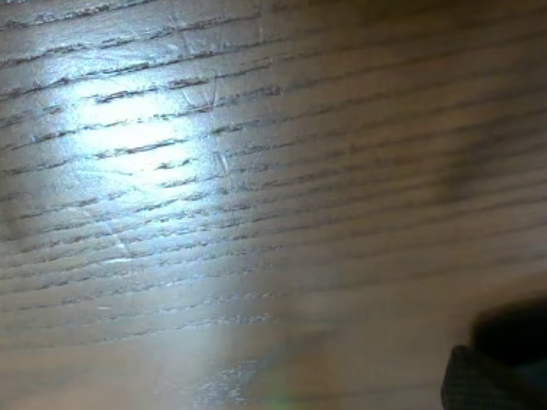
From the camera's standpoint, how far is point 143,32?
7.5 cm

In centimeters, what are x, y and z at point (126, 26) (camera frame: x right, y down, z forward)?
(-2.4, -2.9, 7.4)

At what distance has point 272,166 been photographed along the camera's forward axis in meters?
0.10

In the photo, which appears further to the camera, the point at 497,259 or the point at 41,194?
the point at 497,259

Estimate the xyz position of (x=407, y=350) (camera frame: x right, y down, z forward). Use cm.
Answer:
(4.4, 4.8, 16.1)

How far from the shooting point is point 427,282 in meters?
0.14

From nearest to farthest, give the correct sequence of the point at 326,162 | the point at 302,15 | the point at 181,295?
1. the point at 302,15
2. the point at 326,162
3. the point at 181,295

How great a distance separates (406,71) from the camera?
9.0cm

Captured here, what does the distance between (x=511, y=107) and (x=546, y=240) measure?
4.9 centimetres

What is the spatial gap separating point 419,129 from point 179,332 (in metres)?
0.08

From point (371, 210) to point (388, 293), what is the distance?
3.5 cm

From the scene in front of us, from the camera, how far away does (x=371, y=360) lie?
6.39 inches

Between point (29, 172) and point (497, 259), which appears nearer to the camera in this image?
point (29, 172)

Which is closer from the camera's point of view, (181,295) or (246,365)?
(181,295)

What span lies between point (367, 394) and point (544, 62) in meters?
0.13

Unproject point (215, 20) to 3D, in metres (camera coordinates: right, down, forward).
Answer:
(-0.010, -0.030, 0.077)

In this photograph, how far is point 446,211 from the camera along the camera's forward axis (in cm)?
11.8

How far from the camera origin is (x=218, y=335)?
0.453 feet

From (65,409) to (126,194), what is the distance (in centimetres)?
10.2

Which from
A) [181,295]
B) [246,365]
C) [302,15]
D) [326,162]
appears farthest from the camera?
[246,365]

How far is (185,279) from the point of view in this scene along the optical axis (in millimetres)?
118

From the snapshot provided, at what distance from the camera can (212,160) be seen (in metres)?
0.10

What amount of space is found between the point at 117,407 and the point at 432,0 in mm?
154
